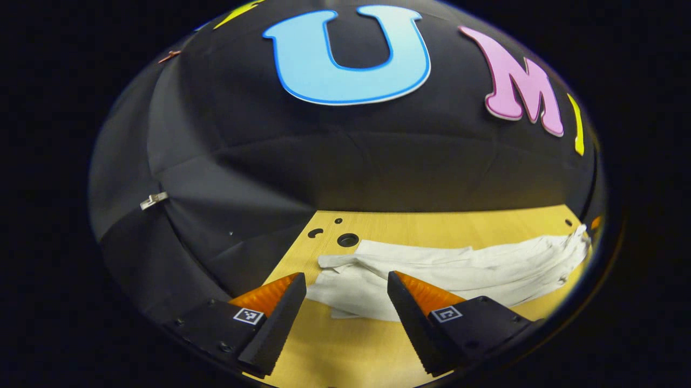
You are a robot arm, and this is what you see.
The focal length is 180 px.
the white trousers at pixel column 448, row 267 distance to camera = 26.9 centimetres
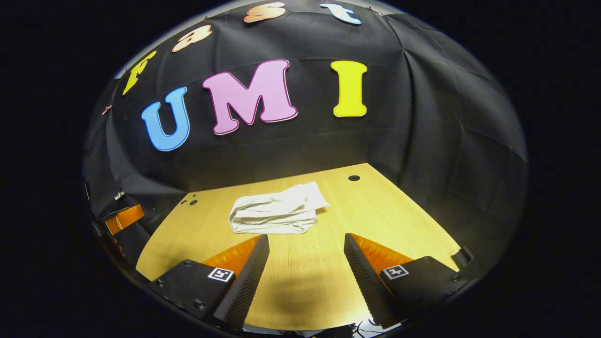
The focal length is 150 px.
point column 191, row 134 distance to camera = 52.8 centimetres
